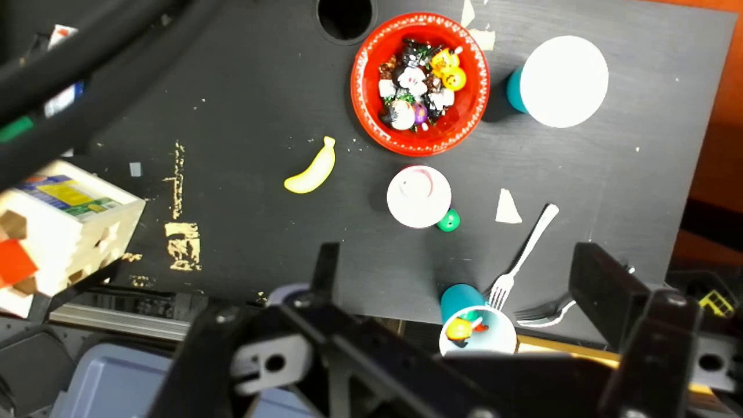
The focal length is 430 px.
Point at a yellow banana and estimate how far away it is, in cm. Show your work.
Pixel: (305, 182)
Edges: (293, 192), (333, 149)
Size in pixels = √((333 − 293)² + (192 − 149)²) = 59 px
Physical size ≈ 8.3 cm
Distance = focal length × physical size ÷ size in pixels = 430 × 8.3 ÷ 59 = 60.5 cm
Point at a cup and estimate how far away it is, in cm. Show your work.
Pixel: (558, 85)
Edges: (531, 54), (592, 113)
Size in pixels = √((592 − 531)² + (113 − 54)²) = 85 px
Physical size ≈ 9.8 cm
Distance = focal length × physical size ÷ size in pixels = 430 × 9.8 ÷ 85 = 49.6 cm
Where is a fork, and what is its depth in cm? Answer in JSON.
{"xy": [504, 283], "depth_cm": 65.4}
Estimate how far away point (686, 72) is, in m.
0.591
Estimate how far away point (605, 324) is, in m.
0.135
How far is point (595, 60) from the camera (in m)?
0.472
